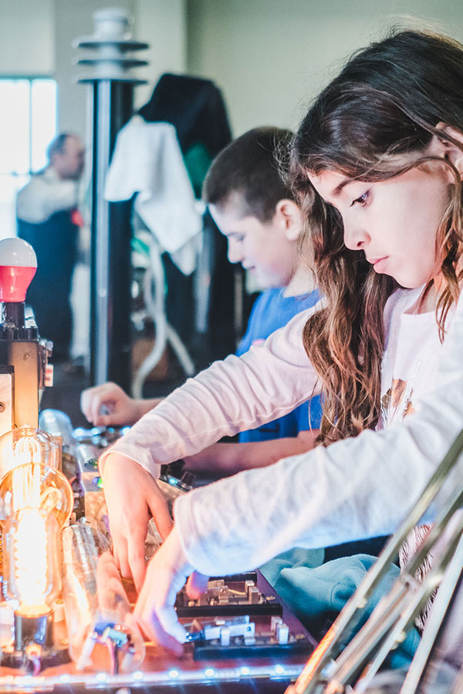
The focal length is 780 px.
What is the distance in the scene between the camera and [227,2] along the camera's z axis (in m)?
3.60

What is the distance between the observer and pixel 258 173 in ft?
6.37

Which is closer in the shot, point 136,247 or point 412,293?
point 412,293

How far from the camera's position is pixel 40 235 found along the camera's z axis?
12.4 ft

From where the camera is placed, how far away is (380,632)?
44 centimetres

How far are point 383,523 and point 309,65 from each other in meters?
3.34

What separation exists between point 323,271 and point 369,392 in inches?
7.6

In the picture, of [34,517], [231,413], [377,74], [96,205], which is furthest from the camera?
[96,205]

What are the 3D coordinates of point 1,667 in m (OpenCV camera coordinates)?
(-0.19, 0.26, 0.63)

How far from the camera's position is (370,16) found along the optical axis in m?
3.58

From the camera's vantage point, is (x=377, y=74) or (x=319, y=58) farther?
(x=319, y=58)

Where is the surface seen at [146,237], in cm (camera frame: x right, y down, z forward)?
(-39, -50, 353)

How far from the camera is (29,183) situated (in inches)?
149

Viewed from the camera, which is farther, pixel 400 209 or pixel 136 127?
pixel 136 127

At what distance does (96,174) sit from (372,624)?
2604mm

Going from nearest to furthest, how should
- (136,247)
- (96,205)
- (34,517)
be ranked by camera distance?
(34,517) → (96,205) → (136,247)

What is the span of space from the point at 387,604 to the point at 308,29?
3.50 metres

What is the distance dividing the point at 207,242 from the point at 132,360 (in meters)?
0.64

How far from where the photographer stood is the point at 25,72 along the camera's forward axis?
3.79 m

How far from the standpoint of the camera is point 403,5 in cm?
357

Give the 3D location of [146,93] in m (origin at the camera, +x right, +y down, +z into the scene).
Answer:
(-0.39, -1.17, 3.60)

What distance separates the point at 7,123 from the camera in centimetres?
366

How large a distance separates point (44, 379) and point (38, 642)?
464mm
